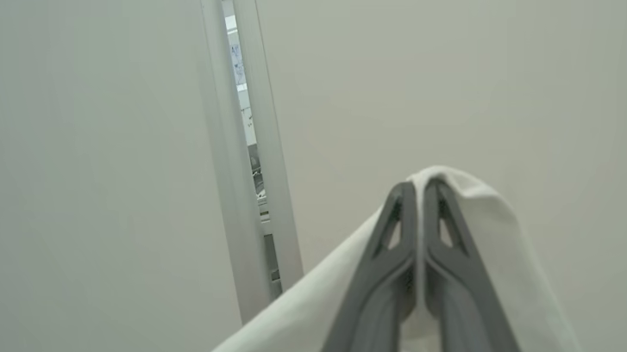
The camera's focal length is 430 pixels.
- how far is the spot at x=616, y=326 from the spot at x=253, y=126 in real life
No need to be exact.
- The direct distance between the spot at x=253, y=126 and the spot at x=616, y=326 works out to 450 mm.
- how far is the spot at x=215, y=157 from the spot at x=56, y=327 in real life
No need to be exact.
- The direct distance between the spot at x=56, y=327 and the spot at x=215, y=157 works out to 319 mm.
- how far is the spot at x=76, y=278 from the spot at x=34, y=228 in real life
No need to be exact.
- The direct distance between the spot at x=34, y=228 and the spot at x=76, y=278 works out to 95 mm.
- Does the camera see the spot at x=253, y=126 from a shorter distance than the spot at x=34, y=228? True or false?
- true
